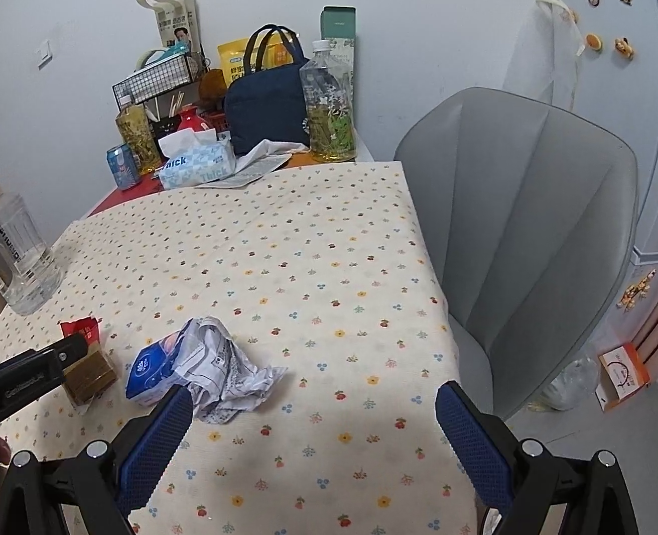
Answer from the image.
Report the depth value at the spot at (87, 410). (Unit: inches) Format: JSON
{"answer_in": 7.4}
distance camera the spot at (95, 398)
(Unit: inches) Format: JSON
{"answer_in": 7.8}
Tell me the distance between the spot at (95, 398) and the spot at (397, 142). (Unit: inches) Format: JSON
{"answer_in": 39.7}
